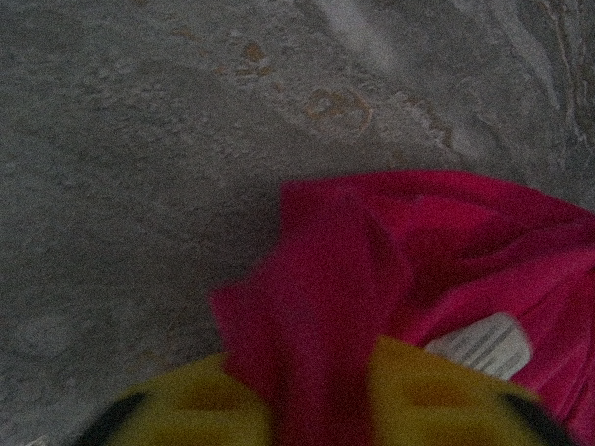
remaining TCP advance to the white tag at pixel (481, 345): 0.012 m
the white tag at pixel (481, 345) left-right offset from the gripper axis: Right 0.044 m
